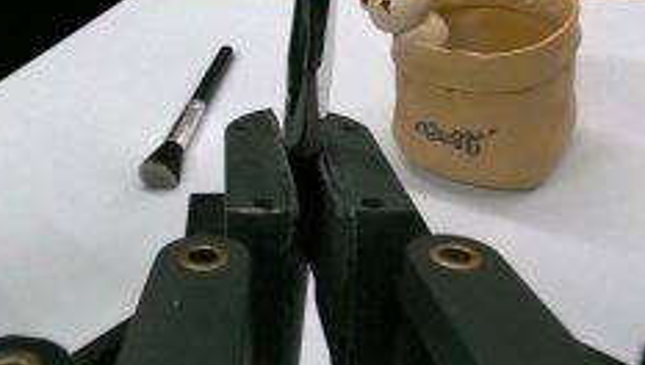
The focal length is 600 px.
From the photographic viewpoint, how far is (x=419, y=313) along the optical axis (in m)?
0.072

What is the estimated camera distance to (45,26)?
1.180 metres

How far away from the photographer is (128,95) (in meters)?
0.445

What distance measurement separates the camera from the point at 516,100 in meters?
0.256

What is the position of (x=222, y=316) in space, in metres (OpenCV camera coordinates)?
(-0.010, 0.014, 0.062)

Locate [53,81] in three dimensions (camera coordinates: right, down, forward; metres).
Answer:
(-0.235, -0.087, 0.495)

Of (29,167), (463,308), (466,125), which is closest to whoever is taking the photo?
(463,308)

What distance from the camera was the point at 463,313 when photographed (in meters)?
0.065

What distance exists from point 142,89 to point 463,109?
27.2 cm

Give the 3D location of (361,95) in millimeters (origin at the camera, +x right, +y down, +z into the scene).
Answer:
(23, -55, 378)

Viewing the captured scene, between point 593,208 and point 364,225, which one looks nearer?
point 364,225

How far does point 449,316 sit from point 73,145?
1.293 ft

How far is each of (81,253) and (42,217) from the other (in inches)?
2.08

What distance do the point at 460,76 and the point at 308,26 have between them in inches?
6.98

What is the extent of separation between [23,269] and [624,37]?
1.200ft

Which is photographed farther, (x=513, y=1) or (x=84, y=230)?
(x=84, y=230)

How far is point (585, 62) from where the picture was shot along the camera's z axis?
355 millimetres

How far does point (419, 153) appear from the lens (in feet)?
0.988

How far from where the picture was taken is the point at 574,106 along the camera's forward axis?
0.283 metres

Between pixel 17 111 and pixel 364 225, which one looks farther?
pixel 17 111

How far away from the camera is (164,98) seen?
1.413 ft

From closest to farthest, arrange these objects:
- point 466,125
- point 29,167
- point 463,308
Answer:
point 463,308 → point 466,125 → point 29,167

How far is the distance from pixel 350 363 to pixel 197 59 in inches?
16.14
